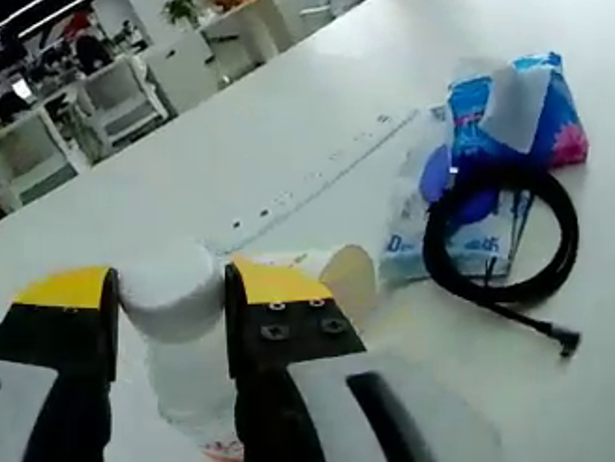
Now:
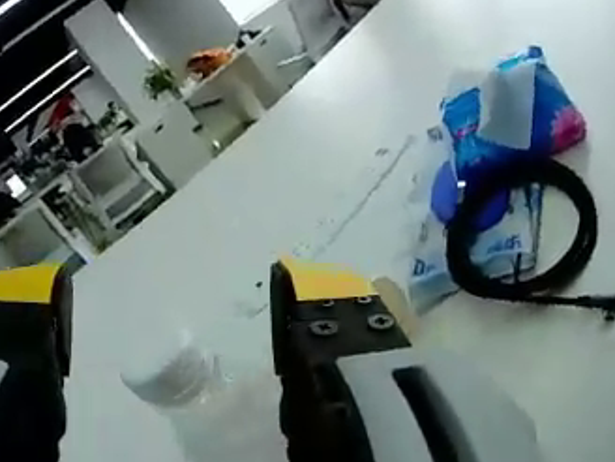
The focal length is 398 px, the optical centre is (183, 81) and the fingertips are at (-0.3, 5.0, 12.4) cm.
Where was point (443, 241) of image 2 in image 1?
[423, 223]
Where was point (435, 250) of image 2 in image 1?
[414, 230]
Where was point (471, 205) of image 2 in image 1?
[458, 195]
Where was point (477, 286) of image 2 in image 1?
[447, 279]
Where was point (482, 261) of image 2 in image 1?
[457, 255]
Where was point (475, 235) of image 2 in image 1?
[456, 226]
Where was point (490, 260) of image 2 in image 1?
[465, 256]
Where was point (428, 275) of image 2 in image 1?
[402, 253]
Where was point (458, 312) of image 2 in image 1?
[424, 300]
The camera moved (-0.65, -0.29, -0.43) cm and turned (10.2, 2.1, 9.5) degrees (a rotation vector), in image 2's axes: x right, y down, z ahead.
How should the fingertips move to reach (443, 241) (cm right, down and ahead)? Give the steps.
In image 1: (423, 223)
Lens distortion: too large to triangulate
Depth by eye ≈ 25.1 cm
Right of the camera ≈ 21.0 cm
Down from the camera ≈ 12.8 cm
From the fingertips = (right, down, depth) - fingertips = (21.0, 12.8, 25.1) - (-0.3, 5.0, 12.4) = (21.3, 7.8, 12.7) cm
Between the fingers? no
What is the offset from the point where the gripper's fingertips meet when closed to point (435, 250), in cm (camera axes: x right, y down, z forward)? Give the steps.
In image 1: (414, 230)
Lens distortion: too large to triangulate
Depth by eye ≈ 24.7 cm
Right of the camera ≈ 20.0 cm
Down from the camera ≈ 13.3 cm
From the fingertips = (right, down, depth) - fingertips = (20.0, 13.3, 24.7) - (-0.3, 5.0, 12.4) = (20.3, 8.3, 12.3) cm
Between the fingers? no
